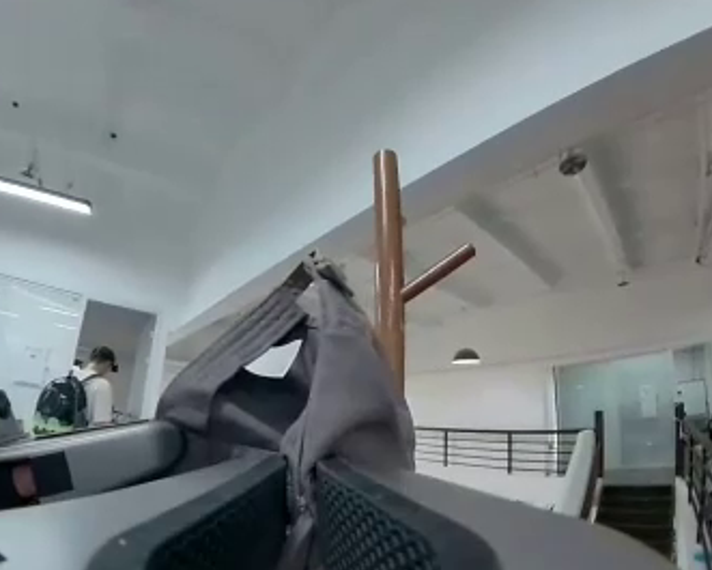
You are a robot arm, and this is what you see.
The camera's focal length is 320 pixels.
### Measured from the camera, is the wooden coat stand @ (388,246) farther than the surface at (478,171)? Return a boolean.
false

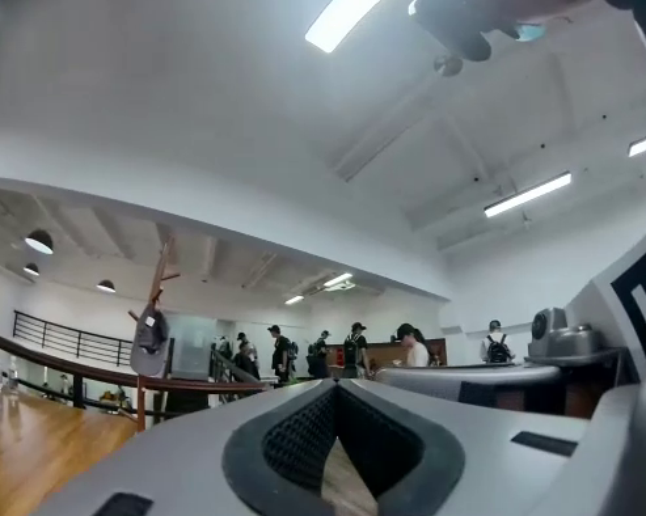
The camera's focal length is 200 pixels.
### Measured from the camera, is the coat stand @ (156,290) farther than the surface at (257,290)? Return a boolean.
false

